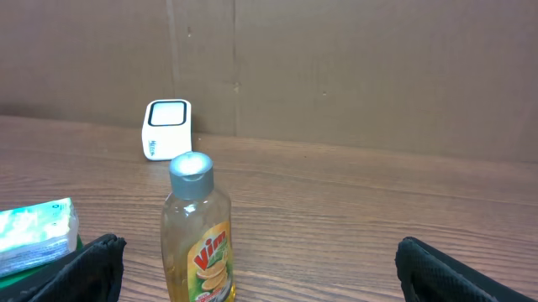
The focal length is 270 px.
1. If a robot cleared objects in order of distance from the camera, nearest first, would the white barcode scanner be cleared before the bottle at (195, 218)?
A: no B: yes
A
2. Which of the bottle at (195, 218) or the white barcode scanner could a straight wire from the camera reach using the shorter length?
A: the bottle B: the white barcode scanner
A
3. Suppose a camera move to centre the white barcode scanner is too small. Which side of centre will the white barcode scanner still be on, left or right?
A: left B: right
A
